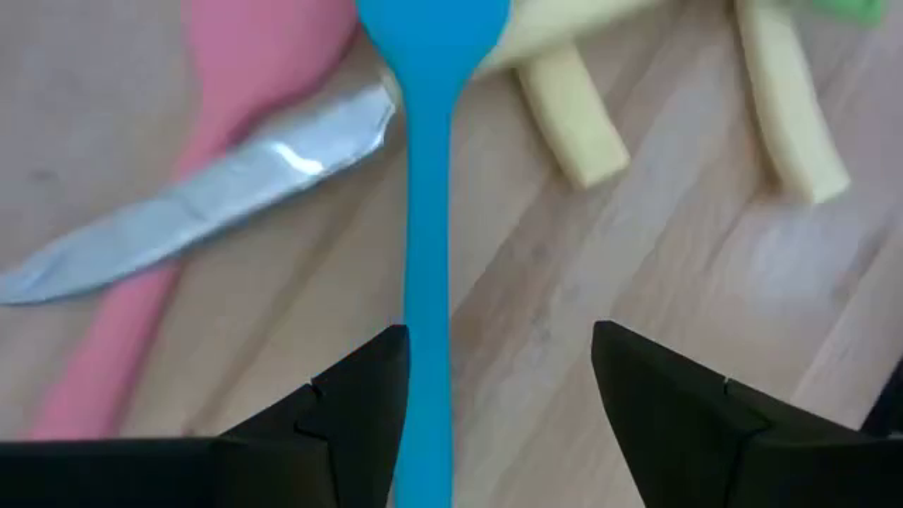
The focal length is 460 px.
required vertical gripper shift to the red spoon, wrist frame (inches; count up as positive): 3
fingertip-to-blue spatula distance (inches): 3
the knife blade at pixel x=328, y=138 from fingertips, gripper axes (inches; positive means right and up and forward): -2, 2, 1
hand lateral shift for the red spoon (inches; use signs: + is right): -2
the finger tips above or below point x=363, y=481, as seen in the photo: above
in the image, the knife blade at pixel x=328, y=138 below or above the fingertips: above
